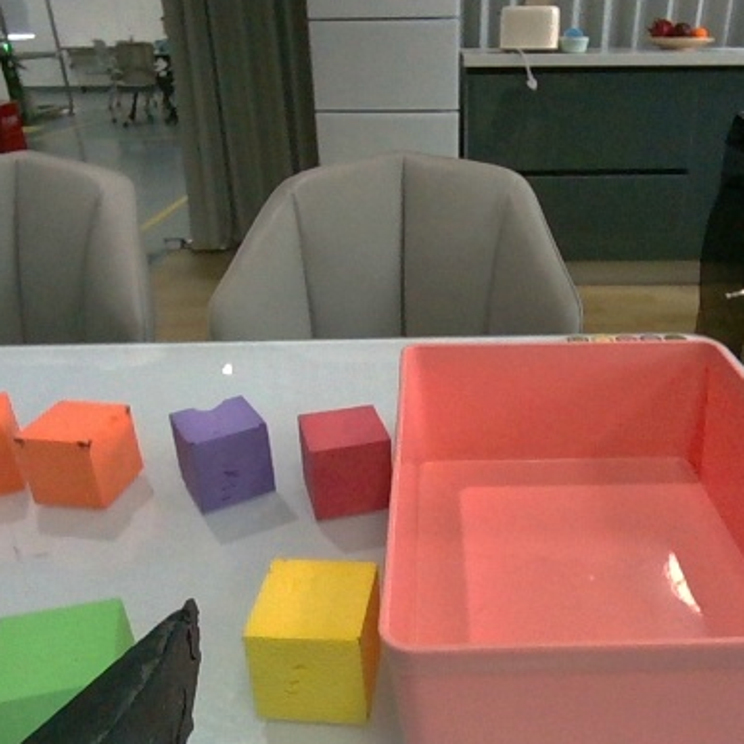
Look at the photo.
**How far must the end effector travel sideways and vertically to aim directly at the block near (313, 626)?**
6.4 centimeters left, then 20.0 centimeters down

**How far ahead along the tool axis is the block near (313, 626) from the TCP?**
21.2 centimeters

